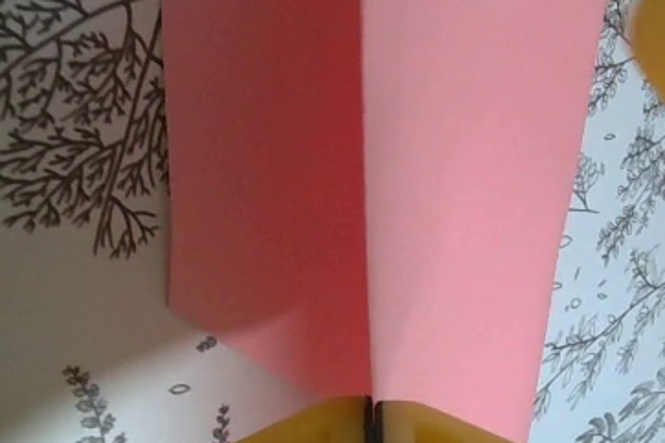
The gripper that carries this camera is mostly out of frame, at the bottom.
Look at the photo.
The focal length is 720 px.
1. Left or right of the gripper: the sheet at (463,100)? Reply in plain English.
To bring the tool in line with the sheet at (463,100), nudge it right.
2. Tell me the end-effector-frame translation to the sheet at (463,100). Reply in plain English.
In the end effector's own frame, reaching the sheet at (463,100) takes a move of 1.7 centimetres right, 2.8 centimetres up and 5.2 centimetres forward.
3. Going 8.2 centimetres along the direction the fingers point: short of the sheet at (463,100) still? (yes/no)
no
